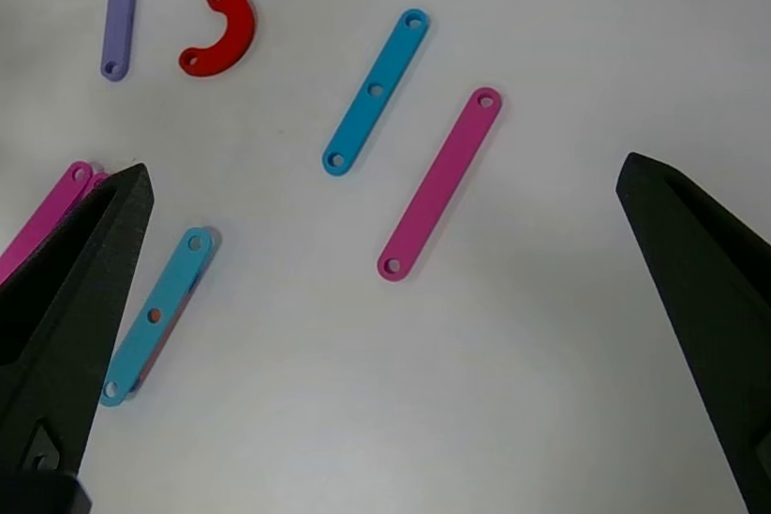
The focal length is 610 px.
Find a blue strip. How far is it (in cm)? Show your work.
Position in the image: (365, 110)
Edge pixels: (330, 174), (421, 10)
Size in pixels = √((421 − 330)² + (174 − 10)²) = 188 px
Physical size ≈ 12.0 cm
Distance = focal length × physical size ÷ size in pixels = 610 × 12.0 ÷ 188 = 38.9 cm
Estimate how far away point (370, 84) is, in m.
0.38
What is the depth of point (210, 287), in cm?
38.0
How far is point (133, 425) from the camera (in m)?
0.37
